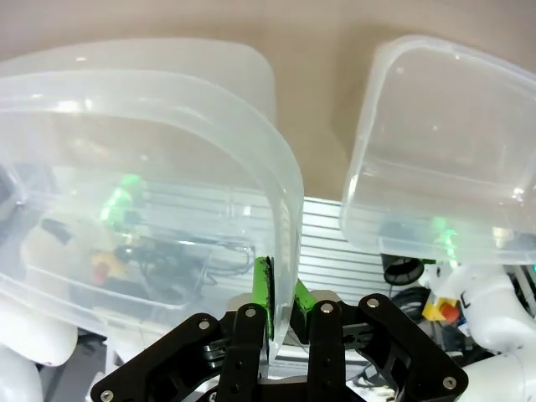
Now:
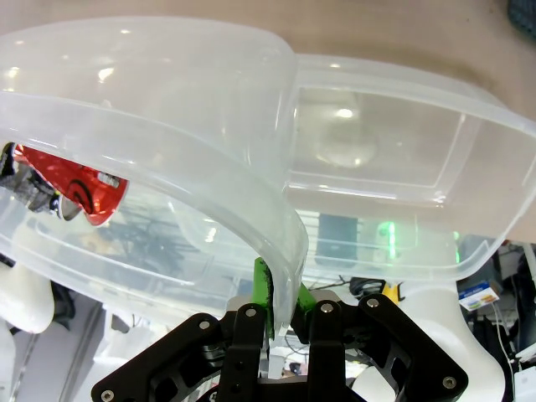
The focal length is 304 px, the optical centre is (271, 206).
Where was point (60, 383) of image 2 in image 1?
out of view
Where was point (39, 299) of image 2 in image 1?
[59, 325]
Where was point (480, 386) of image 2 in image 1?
out of view
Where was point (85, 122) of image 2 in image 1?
moved
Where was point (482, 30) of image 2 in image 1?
out of view
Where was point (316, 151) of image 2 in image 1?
[443, 150]
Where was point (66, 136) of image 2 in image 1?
moved
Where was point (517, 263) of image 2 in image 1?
hidden
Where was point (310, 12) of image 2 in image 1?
[467, 27]
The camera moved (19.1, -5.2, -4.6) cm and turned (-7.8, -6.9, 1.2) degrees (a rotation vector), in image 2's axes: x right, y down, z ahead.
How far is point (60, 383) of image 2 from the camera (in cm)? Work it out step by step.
Match in image 1: out of view, so can't triangulate
Depth ≈ 232.8 cm
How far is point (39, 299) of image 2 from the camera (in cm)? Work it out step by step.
Match in image 1: (59, 325)
Lens distortion: too large to triangulate
Depth ≈ 45.8 cm
